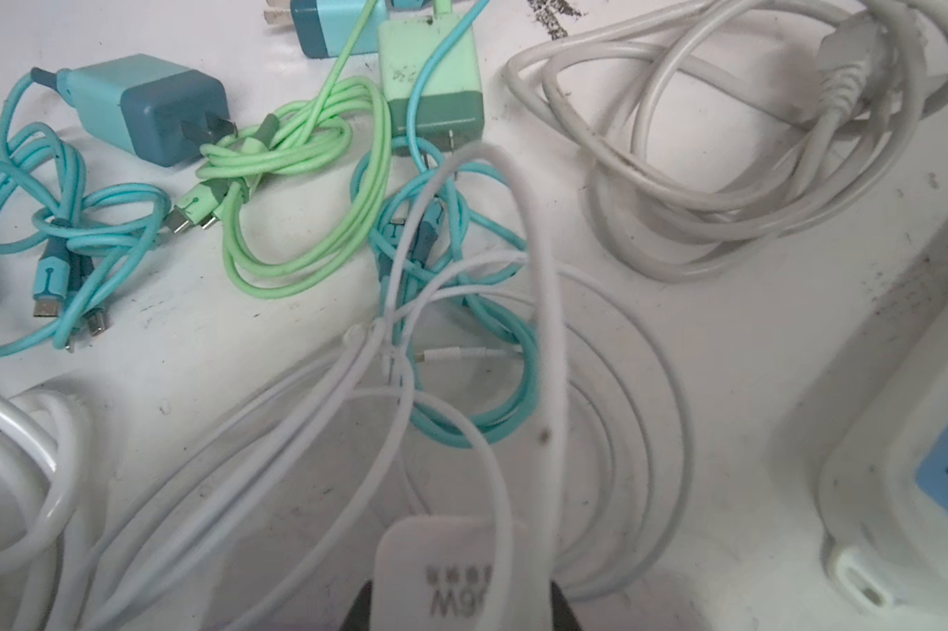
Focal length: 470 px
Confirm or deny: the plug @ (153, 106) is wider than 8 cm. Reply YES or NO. NO
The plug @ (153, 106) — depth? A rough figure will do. ~18 cm
